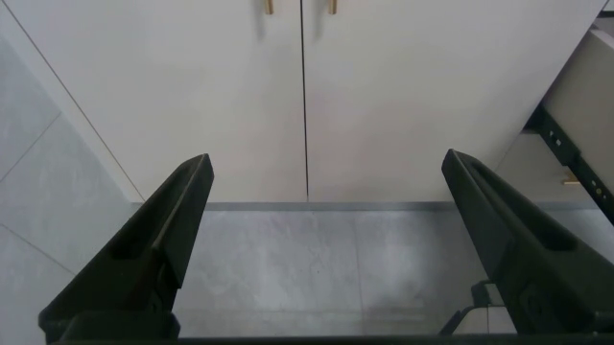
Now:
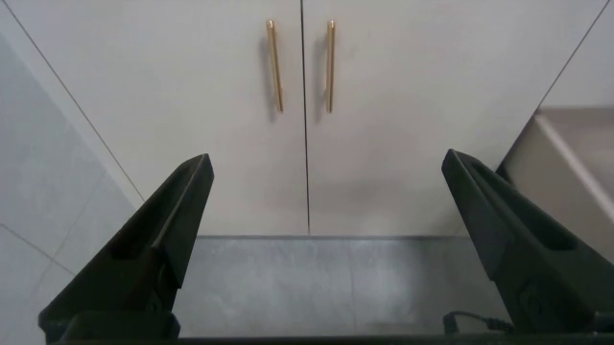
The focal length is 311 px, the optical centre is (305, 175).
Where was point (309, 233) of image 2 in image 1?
[308, 200]
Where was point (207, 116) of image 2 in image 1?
[180, 30]
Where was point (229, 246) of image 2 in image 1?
[217, 219]
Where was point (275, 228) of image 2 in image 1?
[269, 193]
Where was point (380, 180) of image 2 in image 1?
[392, 126]
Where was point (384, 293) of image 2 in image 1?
[394, 270]
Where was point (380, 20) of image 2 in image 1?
out of view
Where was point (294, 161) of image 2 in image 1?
[288, 98]
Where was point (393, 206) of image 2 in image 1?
[406, 163]
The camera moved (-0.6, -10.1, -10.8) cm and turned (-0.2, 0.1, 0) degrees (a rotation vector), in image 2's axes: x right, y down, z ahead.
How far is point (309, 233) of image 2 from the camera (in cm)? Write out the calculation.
Match in image 1: (308, 200)
Lens distortion: small
Without the rotation = (308, 200) rotated by (0.2, -0.1, 0) degrees = (307, 199)
Disparity in y = 199 - 233 = -34 px
Pixels from centre = 199 - 175 = 24 px
Depth = (focal length * move down - pixels from centre * move ahead) / disparity = (311 * (-10.1) - 24 * (-10.8)) / (-34) = (-3141.1 - (-259.2)) / (-34) = -2881.9 / (-34) = 84.8 cm
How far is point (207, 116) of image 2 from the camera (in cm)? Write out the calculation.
Match in image 1: (180, 30)
Lens distortion: small
Without the rotation = (180, 30) rotated by (0.2, -0.1, 0) degrees = (179, 29)
Disparity in y = 29 - 116 = -87 px
Pixels from centre = 29 - 175 = -146 px
Depth = (focal length * move down - pixels from centre * move ahead) / disparity = (311 * (-10.1) - (-146) * (-10.8)) / (-87) = (-3141.1 - 1576.8) / (-87) = -4717.9 / (-87) = 54.2 cm
